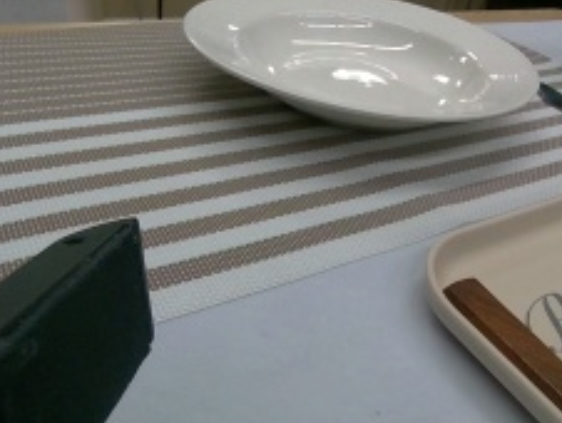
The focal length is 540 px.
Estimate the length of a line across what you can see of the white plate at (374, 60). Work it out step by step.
Actual span: about 19.8 cm
Opposite edges: (185, 31), (536, 90)
Span in pixels = sqrt((536 - 185)^2 + (90 - 31)^2) = 356 px
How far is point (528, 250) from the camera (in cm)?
23.4
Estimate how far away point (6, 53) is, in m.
0.32
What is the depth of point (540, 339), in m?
0.18
